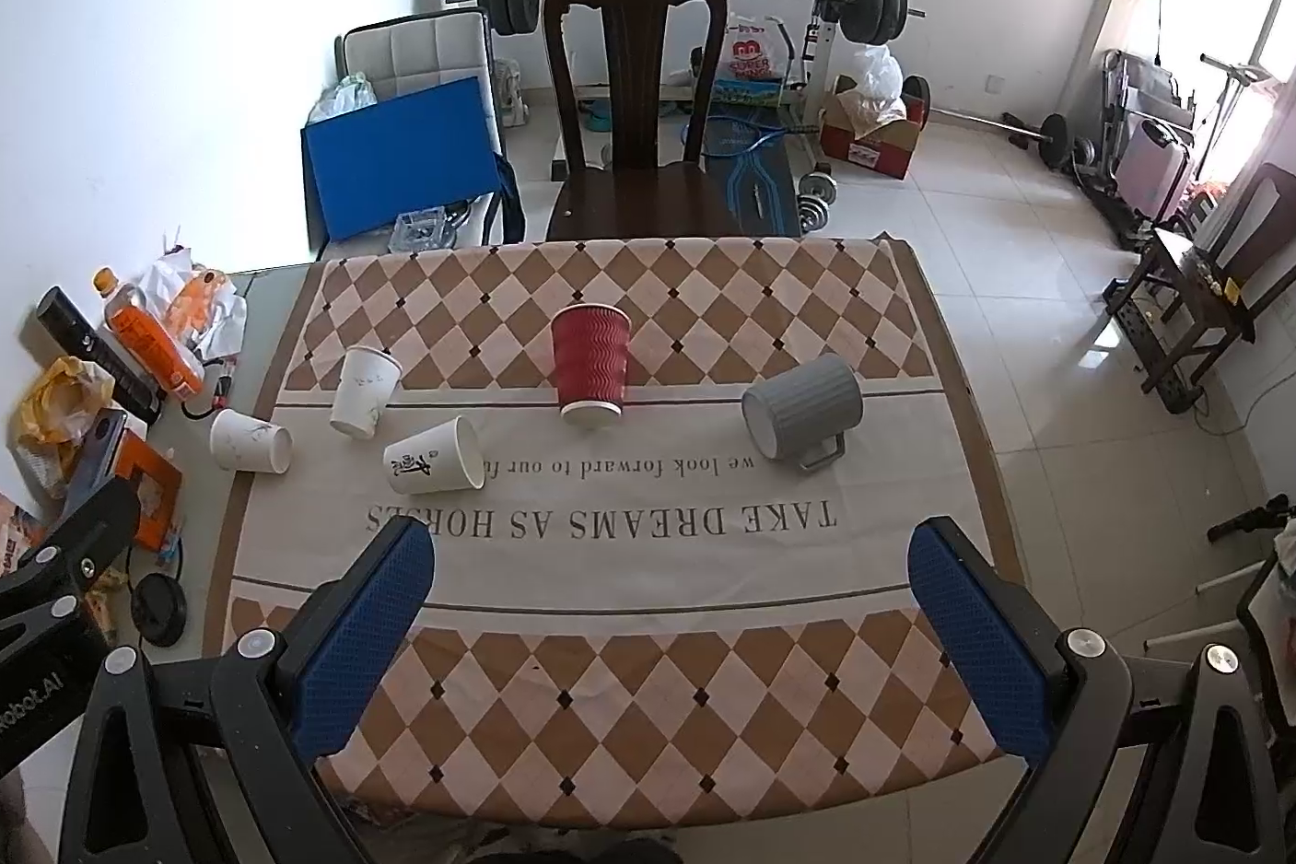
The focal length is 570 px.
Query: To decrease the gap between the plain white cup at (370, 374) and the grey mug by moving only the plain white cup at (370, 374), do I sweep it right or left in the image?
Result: Right.
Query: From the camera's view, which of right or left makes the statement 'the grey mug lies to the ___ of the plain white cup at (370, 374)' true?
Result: Right.
